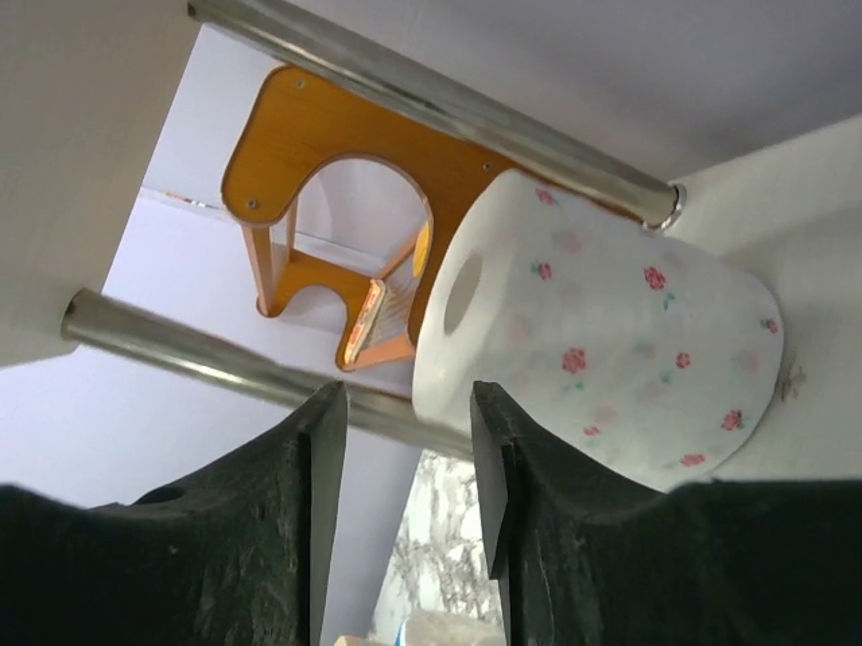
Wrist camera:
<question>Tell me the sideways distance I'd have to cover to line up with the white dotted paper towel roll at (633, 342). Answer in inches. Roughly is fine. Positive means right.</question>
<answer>3</answer>
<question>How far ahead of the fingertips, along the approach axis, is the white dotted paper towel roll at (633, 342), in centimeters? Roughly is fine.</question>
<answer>3</answer>
